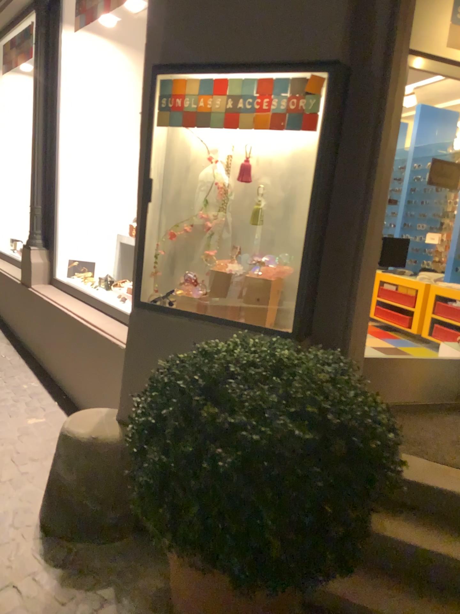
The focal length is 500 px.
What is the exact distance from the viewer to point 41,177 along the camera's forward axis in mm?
3934

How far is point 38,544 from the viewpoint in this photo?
6.49ft

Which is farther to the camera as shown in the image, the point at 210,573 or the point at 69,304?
the point at 69,304

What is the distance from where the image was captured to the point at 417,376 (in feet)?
10.6

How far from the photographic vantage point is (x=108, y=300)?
3.39m

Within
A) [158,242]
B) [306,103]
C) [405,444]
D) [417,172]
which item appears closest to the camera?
[306,103]

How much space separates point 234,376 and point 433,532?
1.32m

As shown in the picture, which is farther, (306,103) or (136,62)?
(136,62)

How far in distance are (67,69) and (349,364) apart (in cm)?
311

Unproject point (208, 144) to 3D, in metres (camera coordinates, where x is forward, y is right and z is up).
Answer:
(2.08, -0.09, 0.64)

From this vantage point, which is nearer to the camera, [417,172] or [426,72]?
[426,72]

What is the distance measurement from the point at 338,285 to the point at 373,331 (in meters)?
1.65

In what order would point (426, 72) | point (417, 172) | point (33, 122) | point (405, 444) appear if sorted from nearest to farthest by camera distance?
point (405, 444) → point (426, 72) → point (417, 172) → point (33, 122)

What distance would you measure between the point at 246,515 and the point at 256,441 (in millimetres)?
168

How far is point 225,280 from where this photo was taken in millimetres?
2076

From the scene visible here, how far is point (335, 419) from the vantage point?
1.30 m

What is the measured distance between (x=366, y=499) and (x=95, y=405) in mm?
1960

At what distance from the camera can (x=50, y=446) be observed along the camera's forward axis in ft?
8.65

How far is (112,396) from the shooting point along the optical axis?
282 cm

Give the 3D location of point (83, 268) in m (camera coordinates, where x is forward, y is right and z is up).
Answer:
(4.14, -1.19, 0.26)

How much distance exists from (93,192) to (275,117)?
2629 millimetres

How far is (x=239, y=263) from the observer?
2062 millimetres

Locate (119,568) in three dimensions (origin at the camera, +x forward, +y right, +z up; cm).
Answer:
(191, -41, -101)
